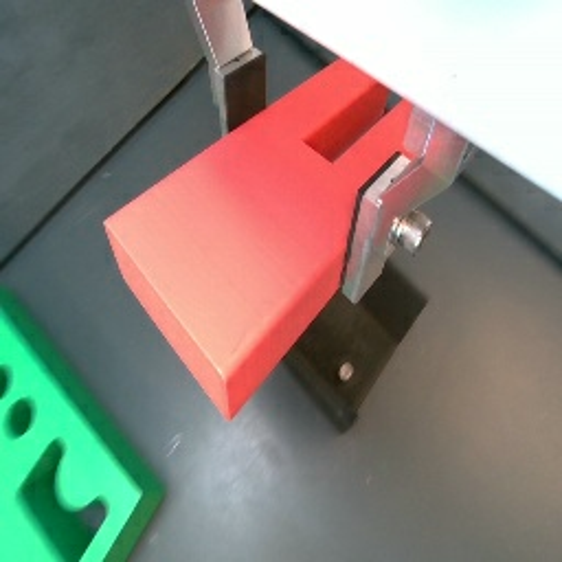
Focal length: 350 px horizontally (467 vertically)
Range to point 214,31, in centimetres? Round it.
Approximately 14 cm.
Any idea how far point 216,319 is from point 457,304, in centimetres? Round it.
Approximately 28 cm.
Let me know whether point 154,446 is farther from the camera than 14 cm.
Yes.
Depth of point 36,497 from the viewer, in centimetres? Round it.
Approximately 26 cm.
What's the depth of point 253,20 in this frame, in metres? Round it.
Approximately 0.43 m.
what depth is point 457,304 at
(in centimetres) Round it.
Approximately 31 cm.
